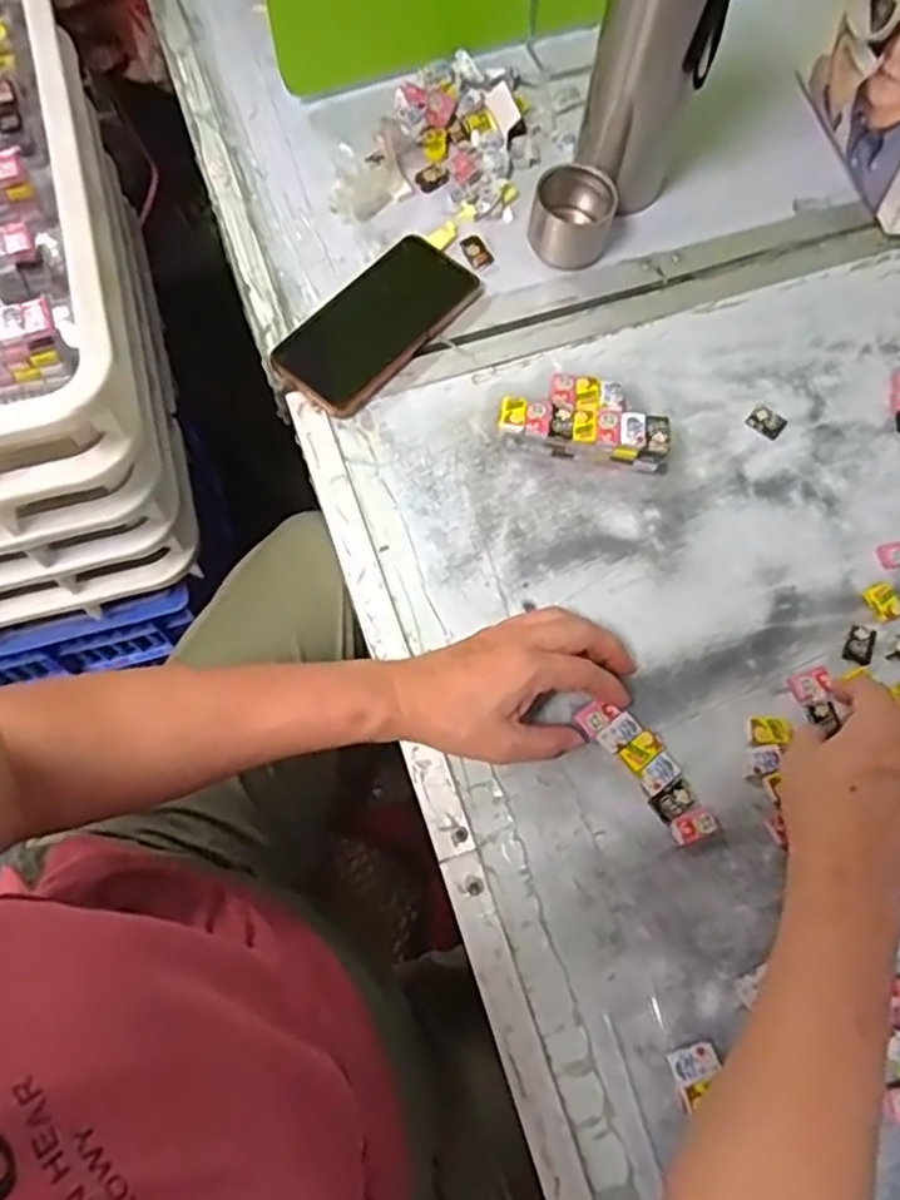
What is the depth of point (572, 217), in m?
0.607
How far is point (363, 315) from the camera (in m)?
0.606
